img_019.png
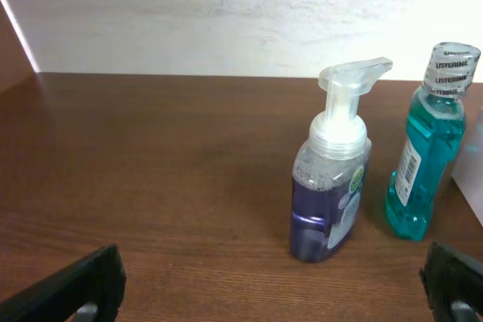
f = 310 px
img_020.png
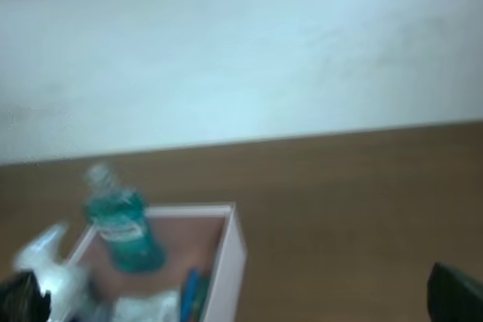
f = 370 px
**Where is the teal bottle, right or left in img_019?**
right

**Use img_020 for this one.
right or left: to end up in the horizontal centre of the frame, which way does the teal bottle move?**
right

